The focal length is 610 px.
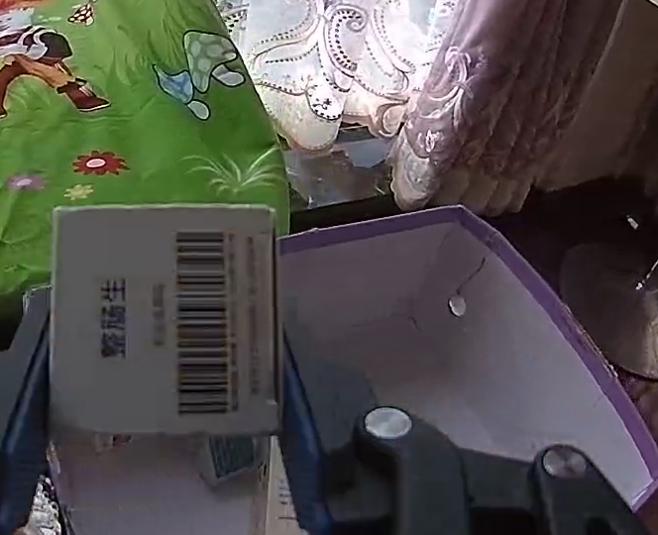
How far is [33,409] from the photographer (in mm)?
83

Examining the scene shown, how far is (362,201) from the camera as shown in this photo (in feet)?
4.34

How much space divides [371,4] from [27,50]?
73.1 centimetres

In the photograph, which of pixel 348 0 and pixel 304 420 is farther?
pixel 348 0

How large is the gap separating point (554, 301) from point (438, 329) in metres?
0.12

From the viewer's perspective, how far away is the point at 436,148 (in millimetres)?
1178

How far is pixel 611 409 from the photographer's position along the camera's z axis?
34.6cm

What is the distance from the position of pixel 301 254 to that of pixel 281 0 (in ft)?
2.49

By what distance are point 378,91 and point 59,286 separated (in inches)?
47.62

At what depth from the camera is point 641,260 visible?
1.48 m

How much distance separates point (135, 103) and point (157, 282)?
38.1 centimetres

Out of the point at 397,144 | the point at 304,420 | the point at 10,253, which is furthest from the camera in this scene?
the point at 397,144

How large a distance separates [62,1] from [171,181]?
326 millimetres

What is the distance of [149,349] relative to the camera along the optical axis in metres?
0.09

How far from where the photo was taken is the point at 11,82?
0.42 m

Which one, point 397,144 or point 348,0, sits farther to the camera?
point 397,144

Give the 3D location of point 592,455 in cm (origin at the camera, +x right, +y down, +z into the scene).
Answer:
(17.5, 12.5, 35.8)

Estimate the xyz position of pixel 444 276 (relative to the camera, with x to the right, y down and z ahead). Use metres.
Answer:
(0.089, 0.009, 0.464)

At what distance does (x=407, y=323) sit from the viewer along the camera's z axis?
0.49 m

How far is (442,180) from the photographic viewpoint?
1223 mm

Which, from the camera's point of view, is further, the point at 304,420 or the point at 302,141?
the point at 302,141

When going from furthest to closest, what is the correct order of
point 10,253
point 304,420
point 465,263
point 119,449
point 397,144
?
point 397,144, point 465,263, point 119,449, point 10,253, point 304,420

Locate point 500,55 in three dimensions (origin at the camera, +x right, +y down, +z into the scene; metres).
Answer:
(0.323, -0.356, 1.021)
